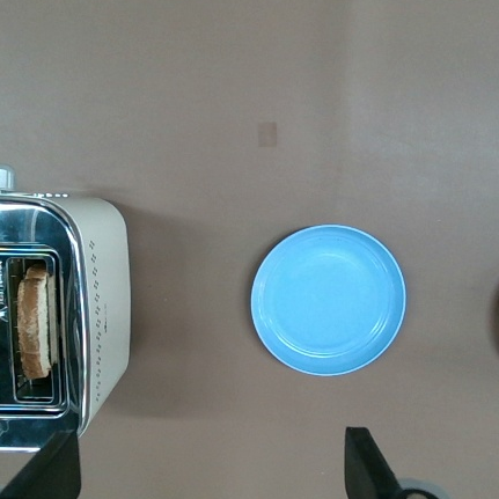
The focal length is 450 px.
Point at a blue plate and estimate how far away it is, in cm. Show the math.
Pixel: (328, 300)
Opposite edges: (251, 299), (404, 299)
Size in pixels = 404 - 251 = 153 px
Real size ≈ 19.8 cm
Depth = focal length · real size / size in pixels = 450 · 19.8 / 153 = 58.2 cm
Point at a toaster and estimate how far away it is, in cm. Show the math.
Pixel: (1, 228)
Opposite edges: (20, 194), (30, 451)
Size in pixels = √((30 - 20)² + (451 - 194)²) = 257 px
Real size ≈ 24.9 cm
Depth = focal length · real size / size in pixels = 450 · 24.9 / 257 = 43.6 cm
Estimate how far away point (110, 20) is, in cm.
54.2
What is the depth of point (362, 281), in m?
0.586
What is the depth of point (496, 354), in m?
0.611
